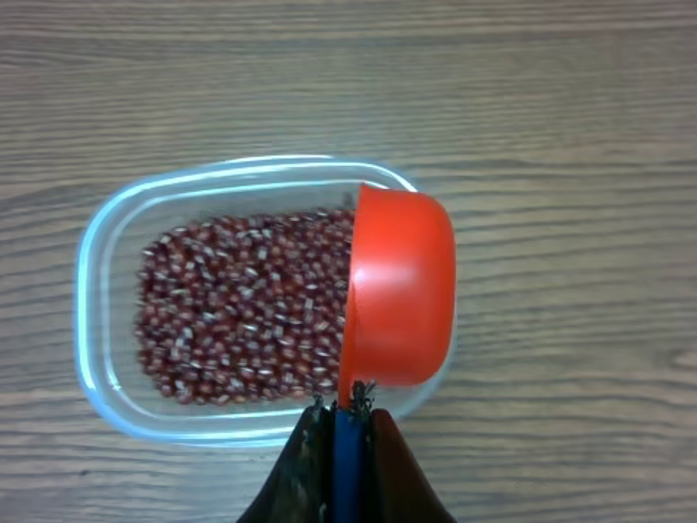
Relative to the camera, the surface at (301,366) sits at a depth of 0.221 m.
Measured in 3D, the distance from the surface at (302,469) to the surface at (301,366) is 0.157 m.
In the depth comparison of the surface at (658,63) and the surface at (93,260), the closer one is the surface at (93,260).
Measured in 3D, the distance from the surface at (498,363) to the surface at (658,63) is 0.215 m.
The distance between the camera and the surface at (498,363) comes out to 0.263 m.
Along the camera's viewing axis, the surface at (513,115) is 0.285 m out.
